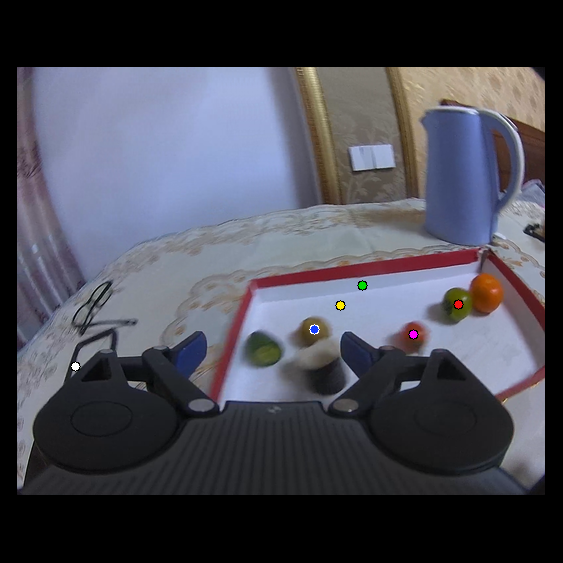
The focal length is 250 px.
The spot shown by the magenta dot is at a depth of seven inches.
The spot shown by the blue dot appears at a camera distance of eight inches.
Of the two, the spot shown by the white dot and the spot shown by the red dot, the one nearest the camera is the spot shown by the red dot.
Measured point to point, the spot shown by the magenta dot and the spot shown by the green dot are four inches apart.
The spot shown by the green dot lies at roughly eleven inches from the camera.
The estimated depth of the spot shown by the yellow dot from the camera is eleven inches.
